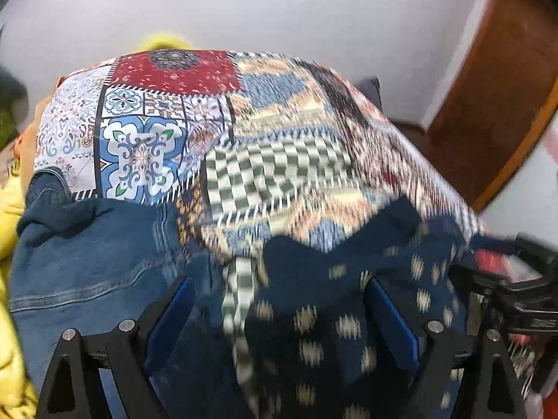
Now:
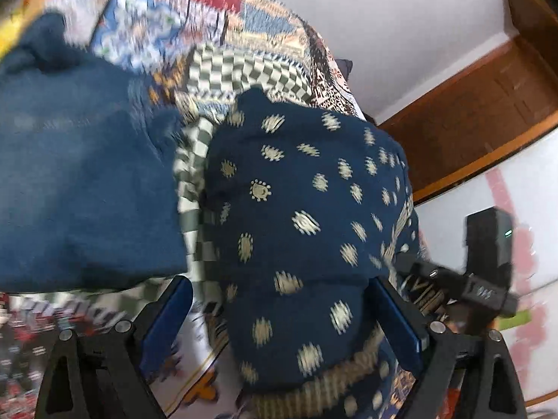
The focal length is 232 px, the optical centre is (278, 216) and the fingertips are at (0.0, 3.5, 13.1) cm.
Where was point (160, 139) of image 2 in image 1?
[201, 300]
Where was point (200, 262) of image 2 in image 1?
[268, 415]
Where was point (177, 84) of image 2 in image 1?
[200, 216]
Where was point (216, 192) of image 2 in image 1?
[265, 353]
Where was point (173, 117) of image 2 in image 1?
[206, 268]
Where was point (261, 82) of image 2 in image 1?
[290, 178]
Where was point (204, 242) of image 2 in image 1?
[268, 397]
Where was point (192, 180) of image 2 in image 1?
[243, 337]
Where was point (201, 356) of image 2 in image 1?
out of view
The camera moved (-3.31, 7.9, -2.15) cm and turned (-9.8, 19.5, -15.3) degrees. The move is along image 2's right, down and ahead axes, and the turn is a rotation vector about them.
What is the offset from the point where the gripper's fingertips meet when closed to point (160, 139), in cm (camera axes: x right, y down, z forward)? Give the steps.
Match in image 1: (201, 300)
Lens distortion: too large to triangulate
Estimated depth ≈ 15.7 cm
Right of the camera ≈ -9.2 cm
Down from the camera ≈ -6.0 cm
Offset = (right, down, depth) - fingertips = (-9.2, -6.0, 15.7) - (0.0, 3.5, 13.1) = (-9.2, -9.5, 2.6) cm
Is that point where the fingertips would close? no
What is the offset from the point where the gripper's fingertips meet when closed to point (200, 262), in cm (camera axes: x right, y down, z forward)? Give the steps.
Match in image 1: (268, 415)
Lens distortion: too large to triangulate
Estimated depth ≈ 14.0 cm
Right of the camera ≈ -5.0 cm
Down from the camera ≈ 3.0 cm
Offset = (right, down, depth) - fingertips = (-5.0, 3.0, 14.0) - (0.0, 3.5, 13.1) = (-5.0, -0.5, 0.9) cm
Is that point where the fingertips would close? maybe
